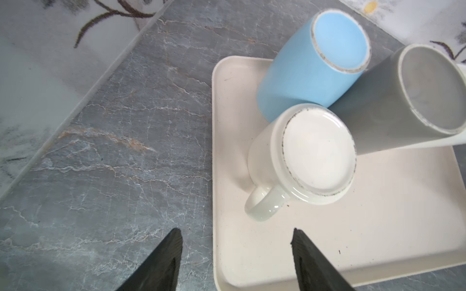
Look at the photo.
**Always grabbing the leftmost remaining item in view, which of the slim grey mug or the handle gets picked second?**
the slim grey mug

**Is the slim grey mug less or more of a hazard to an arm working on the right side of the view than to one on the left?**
more

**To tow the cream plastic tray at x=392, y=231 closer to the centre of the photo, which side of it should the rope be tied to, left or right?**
left

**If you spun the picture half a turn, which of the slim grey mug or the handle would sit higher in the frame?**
the handle

